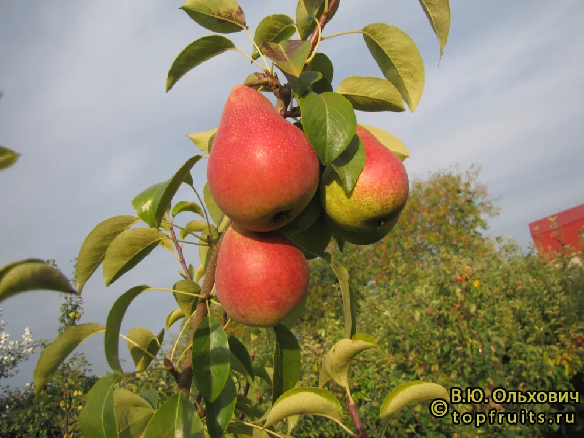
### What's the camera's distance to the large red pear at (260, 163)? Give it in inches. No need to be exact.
The depth is 14 in.

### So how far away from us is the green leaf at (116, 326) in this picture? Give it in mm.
Depth: 395 mm.

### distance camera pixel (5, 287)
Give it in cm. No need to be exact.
The camera is 19 cm from pixel (5, 287).

